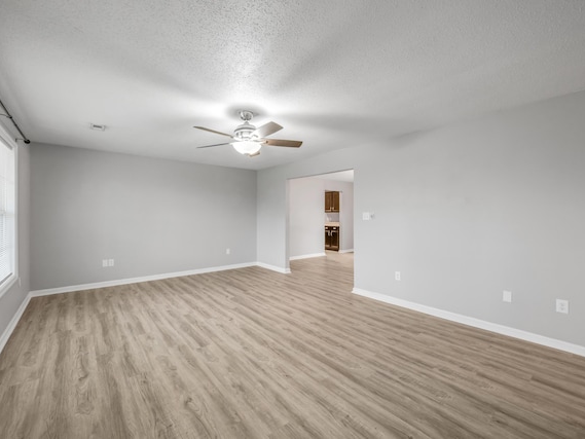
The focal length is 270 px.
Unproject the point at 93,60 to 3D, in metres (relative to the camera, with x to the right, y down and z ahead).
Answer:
(-1.50, -1.20, 1.91)

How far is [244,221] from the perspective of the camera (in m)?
6.68

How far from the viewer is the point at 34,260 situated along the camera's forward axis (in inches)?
159

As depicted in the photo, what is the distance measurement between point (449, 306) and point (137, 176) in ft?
18.3

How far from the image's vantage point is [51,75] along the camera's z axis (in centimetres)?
210

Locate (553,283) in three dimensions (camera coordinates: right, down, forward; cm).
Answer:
(261, 64, 283)

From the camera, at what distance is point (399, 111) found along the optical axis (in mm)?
3060

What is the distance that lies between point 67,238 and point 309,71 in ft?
15.6

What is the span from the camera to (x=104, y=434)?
151 cm

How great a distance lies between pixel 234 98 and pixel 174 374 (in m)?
2.55

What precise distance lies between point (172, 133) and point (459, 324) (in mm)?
4491

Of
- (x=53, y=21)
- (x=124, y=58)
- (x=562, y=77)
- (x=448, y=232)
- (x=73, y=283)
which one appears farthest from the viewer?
(x=73, y=283)

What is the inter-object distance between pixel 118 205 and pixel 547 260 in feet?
20.4

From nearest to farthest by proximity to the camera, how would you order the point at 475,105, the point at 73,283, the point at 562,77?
the point at 562,77 < the point at 475,105 < the point at 73,283

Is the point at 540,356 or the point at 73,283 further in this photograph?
the point at 73,283

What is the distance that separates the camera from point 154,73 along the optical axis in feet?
6.96

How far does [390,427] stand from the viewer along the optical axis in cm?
168

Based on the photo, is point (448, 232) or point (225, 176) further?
point (225, 176)

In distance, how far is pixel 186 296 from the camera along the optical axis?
420 cm

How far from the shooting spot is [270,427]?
163 cm

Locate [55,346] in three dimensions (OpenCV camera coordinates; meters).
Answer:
(-2.37, 1.27, 2.50)

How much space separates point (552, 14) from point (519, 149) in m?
1.73

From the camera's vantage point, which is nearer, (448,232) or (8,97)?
(8,97)
